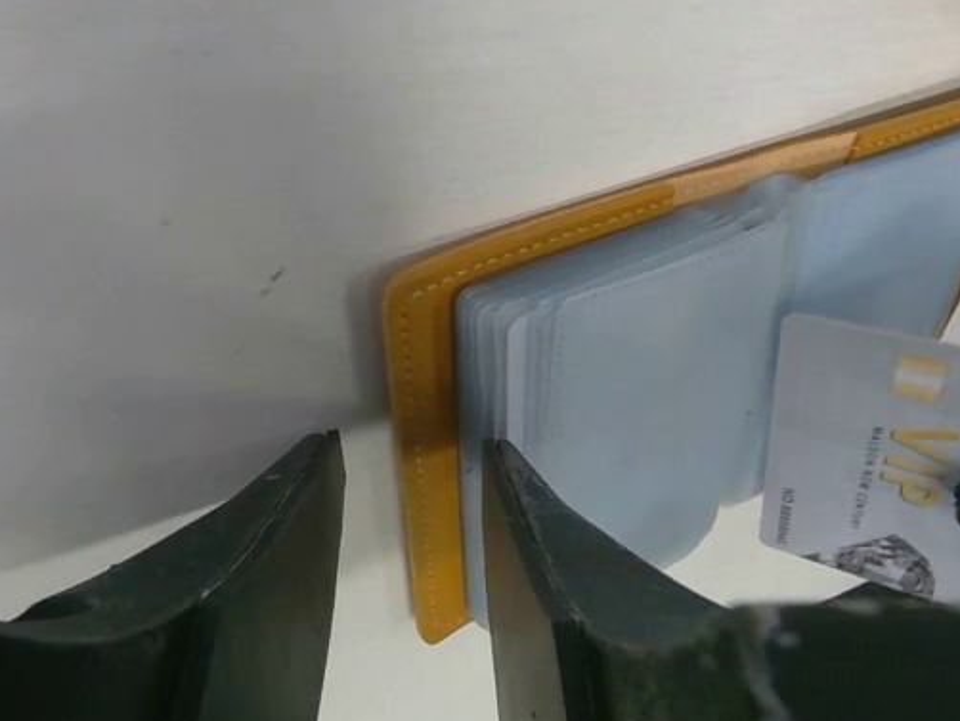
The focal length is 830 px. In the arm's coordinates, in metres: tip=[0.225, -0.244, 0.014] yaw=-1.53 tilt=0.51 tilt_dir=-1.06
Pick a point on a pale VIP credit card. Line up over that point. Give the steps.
Pale VIP credit card: pixel (909, 415)
Spot straight below the gripper: (403, 434)
Error right in the picture ≈ 0.101 m
Error up in the picture ≈ -0.011 m, after correcting for the viewing angle (in raw pixels, the point is above the landing spot)
Picture right, in the arm's axes = (cos(yaw), sin(yaw)) = (cos(-1.53), sin(-1.53)) = (0.041, -0.999)
Picture up, in the arm's axes = (-sin(yaw), cos(yaw)) = (0.999, 0.041)
Move = error right · picture right + error up · picture up = 0.101 · (0.041, -0.999) + (-0.011) · (0.999, 0.041) = (-0.007, -0.101) m
Target = tip + move = (0.225, -0.244) + (-0.007, -0.101) = (0.218, -0.345) m
Length of the move = √((-0.007)² + (-0.101)²) = 0.101 m
Lined up already (within 0.02 m)? 0.101 ≥ 0.02, so no
